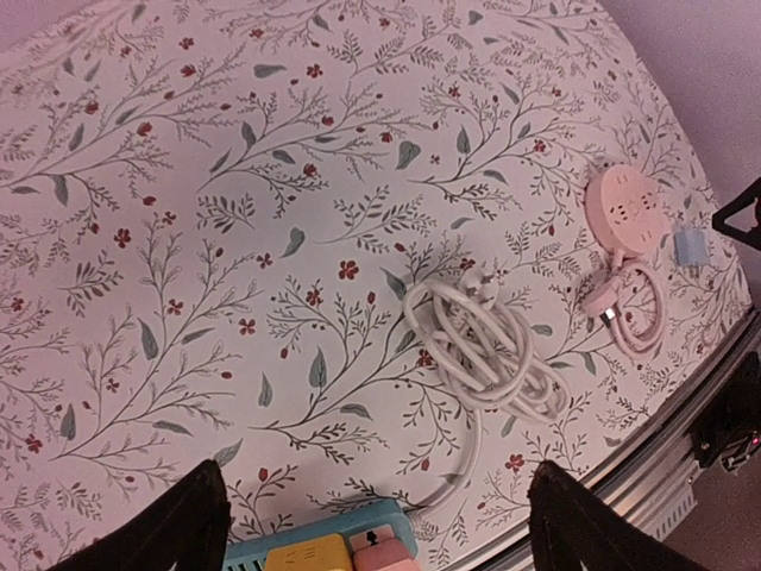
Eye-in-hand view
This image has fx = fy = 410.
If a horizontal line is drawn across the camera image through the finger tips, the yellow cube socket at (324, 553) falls below it.
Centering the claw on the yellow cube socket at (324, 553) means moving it 3.6 cm to the left and 17.6 cm down.
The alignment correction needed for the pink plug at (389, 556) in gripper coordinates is 0.8 cm to the right and 19.1 cm down.
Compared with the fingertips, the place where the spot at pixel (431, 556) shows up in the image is lower.
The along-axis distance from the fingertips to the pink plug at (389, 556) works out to 7.5 cm.
